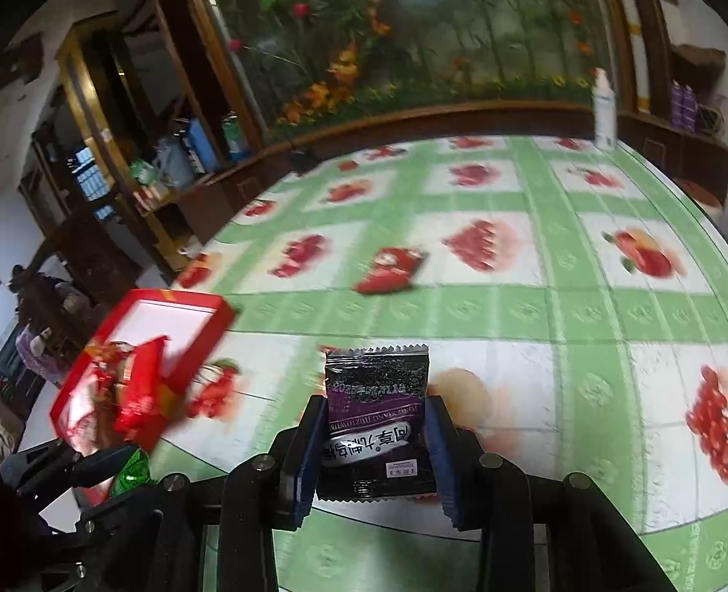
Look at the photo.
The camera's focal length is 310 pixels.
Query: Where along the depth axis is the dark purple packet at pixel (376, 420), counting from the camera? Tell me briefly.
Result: Looks like 10.9cm.
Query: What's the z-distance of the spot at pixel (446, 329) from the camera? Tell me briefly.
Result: Approximately 22.3cm.
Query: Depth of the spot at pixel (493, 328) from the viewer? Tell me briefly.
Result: Estimated at 21.0cm.
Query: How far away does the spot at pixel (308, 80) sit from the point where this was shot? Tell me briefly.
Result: Roughly 114.8cm.
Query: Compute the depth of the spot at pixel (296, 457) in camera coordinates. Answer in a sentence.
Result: The camera is 7.5cm from the spot at pixel (296, 457).
